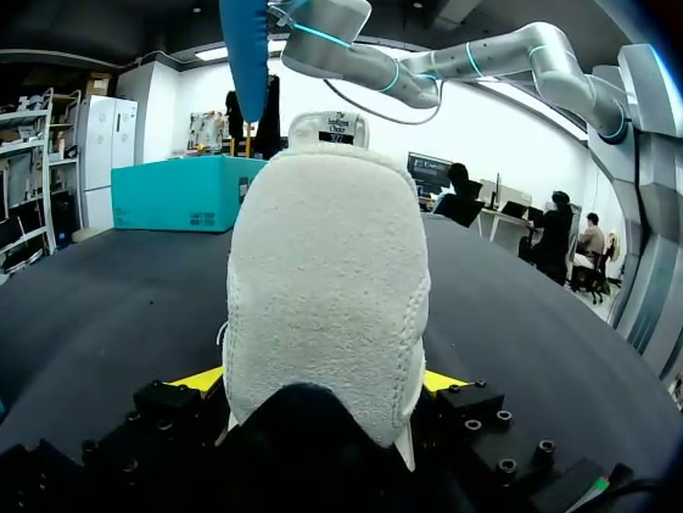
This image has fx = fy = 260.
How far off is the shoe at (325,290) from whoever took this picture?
It's roughly 6.5 cm from the lens.
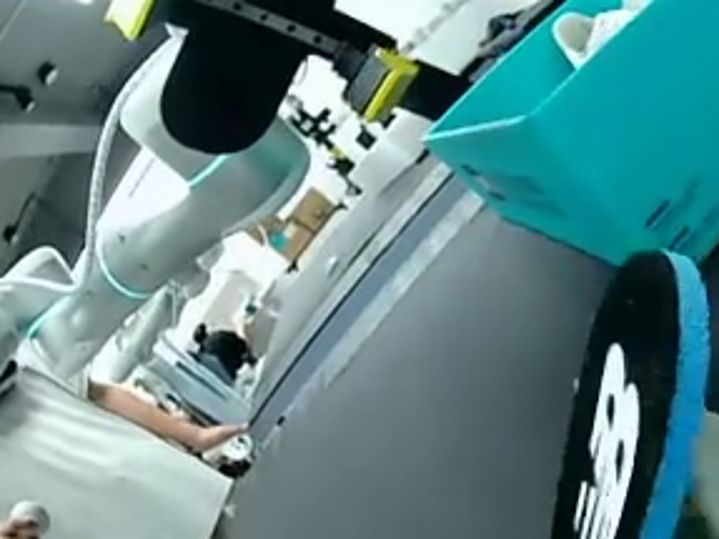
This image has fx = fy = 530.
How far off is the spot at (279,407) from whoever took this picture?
It's roughly 122.8 cm from the lens.
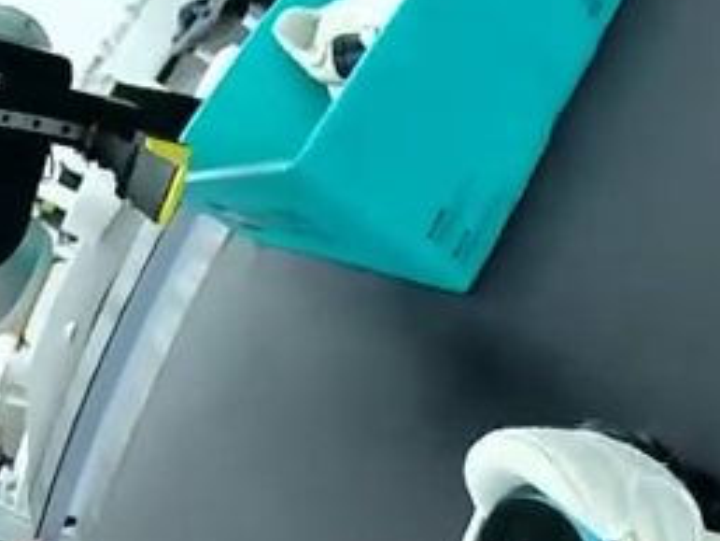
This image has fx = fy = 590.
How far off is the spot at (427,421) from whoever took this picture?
It's roughly 33.5 cm from the lens.
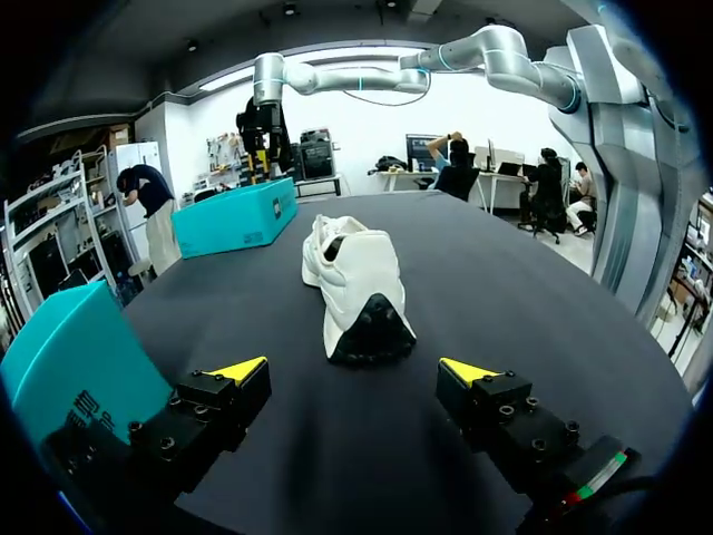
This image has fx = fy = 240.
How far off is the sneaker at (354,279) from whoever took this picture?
It's roughly 18.2 cm from the lens.
